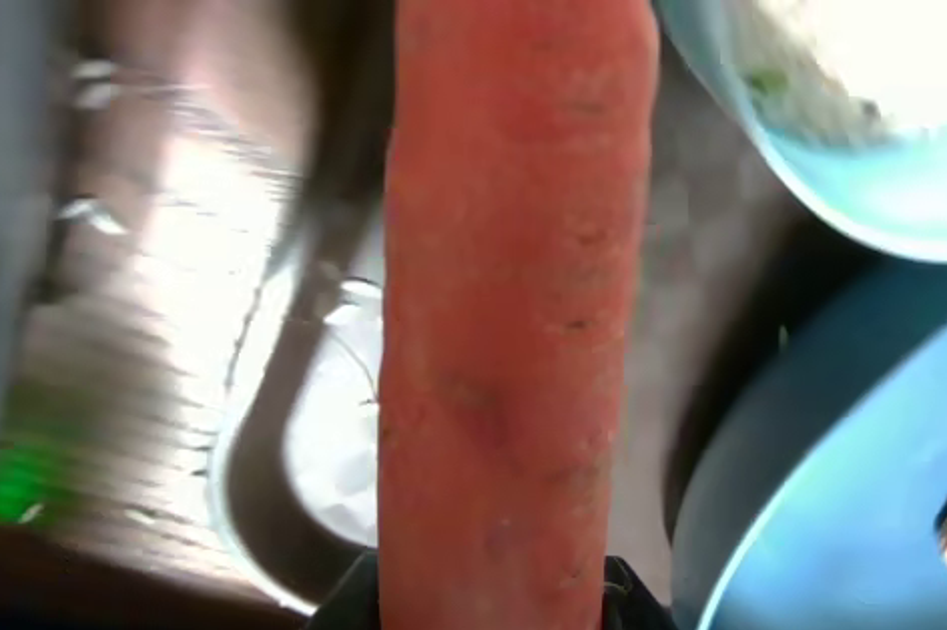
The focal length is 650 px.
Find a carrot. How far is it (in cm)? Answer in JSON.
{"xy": [516, 191], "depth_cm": 6.4}
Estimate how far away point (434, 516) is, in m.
0.07
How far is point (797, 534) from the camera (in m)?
0.21
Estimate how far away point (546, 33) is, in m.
0.06
